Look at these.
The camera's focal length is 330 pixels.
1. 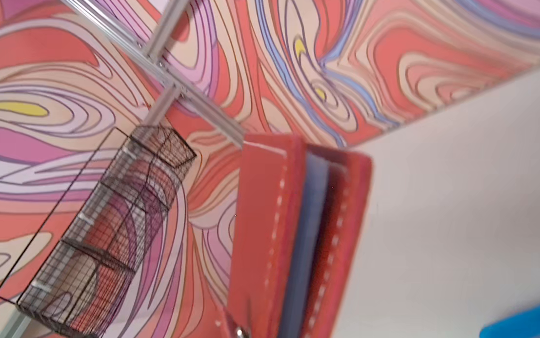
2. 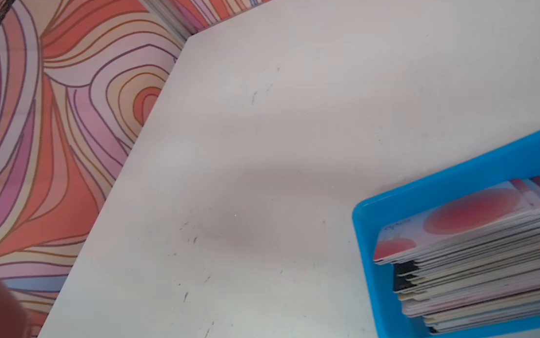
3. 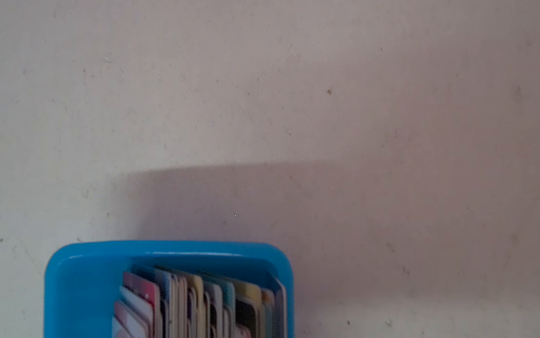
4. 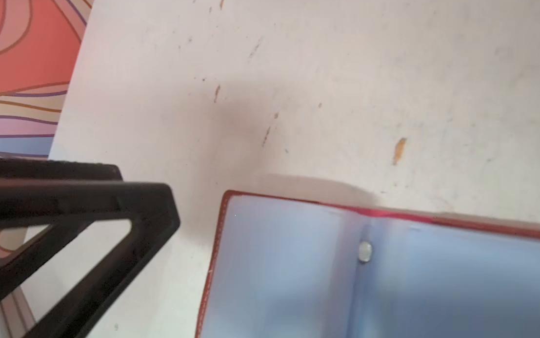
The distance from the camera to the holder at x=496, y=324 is 8.5 cm.
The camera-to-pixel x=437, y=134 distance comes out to 11.5 cm.
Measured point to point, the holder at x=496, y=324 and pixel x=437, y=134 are 5.7 cm apart.
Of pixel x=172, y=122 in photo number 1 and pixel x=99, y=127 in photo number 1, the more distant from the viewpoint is pixel x=172, y=122 in photo number 1.
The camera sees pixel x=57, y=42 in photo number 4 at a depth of 45.7 cm.
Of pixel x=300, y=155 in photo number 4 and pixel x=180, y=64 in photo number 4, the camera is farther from pixel x=180, y=64 in photo number 4.
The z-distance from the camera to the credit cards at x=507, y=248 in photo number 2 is 17.6 cm.
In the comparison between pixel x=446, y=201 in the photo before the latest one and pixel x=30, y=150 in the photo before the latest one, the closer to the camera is pixel x=446, y=201 in the photo before the latest one.
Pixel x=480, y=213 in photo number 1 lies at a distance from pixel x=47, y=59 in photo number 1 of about 81.4 cm.
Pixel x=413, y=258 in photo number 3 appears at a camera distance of 14.6 cm.
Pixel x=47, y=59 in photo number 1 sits 67.4 cm from the camera.
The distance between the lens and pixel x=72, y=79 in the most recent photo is 42.6 cm.
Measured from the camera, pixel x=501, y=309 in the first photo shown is 34.2 cm away.
